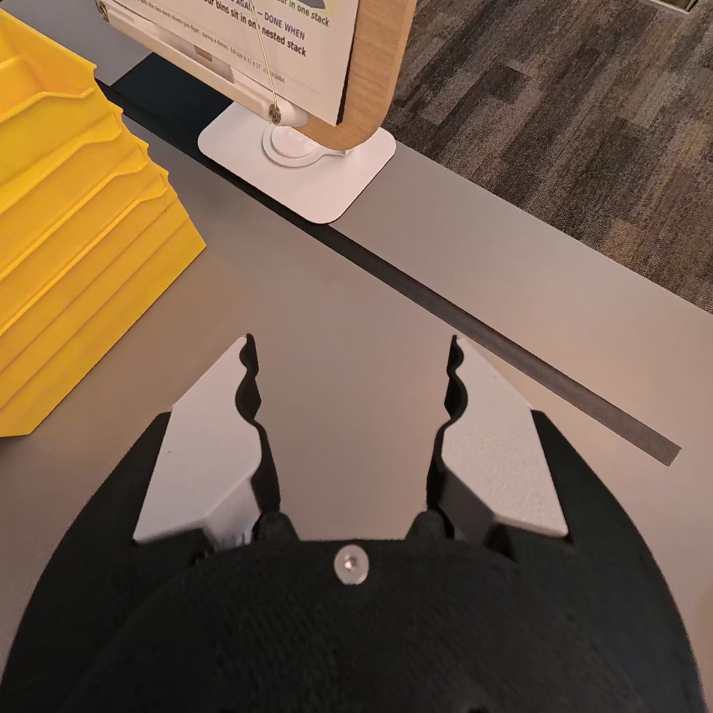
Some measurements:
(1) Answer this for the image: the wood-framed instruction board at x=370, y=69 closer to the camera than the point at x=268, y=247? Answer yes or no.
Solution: yes
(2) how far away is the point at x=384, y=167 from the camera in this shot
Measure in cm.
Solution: 38.4 cm
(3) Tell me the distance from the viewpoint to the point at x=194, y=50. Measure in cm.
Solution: 24.5 cm
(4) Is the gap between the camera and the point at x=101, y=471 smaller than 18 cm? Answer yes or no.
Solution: no
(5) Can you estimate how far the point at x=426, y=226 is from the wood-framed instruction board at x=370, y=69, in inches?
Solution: 7.4 in
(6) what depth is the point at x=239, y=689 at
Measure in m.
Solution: 0.038 m
